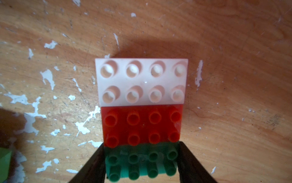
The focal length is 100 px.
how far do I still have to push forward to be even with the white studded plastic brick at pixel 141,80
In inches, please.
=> 0.3
